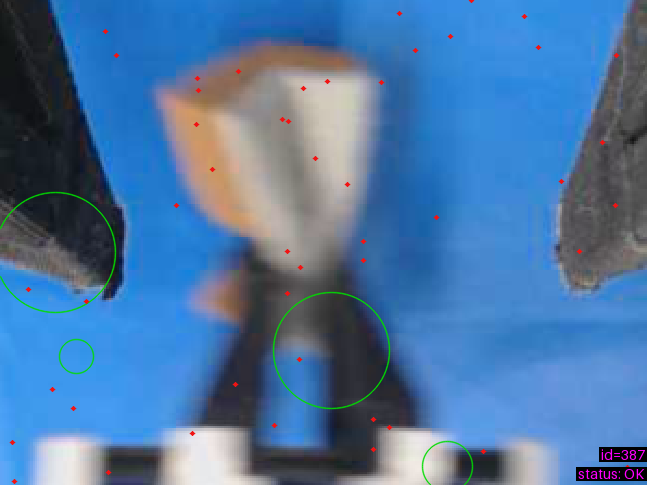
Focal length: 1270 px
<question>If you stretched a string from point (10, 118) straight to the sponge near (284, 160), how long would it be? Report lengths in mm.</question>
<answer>About 219 mm apart.</answer>
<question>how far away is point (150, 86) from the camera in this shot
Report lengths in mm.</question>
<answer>Looks like 391 mm.</answer>
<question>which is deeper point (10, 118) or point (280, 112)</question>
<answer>Point (280, 112).</answer>
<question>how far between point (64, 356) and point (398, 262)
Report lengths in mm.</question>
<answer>Just about 119 mm.</answer>
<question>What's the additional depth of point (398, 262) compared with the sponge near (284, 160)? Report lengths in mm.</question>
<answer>86 mm, approximately.</answer>
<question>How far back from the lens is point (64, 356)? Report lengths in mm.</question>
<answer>I'd estimate 439 mm.</answer>
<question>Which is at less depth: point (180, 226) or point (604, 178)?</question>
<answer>Going with point (604, 178).</answer>
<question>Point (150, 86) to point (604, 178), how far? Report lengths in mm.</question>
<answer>Roughly 262 mm in a straight line.</answer>
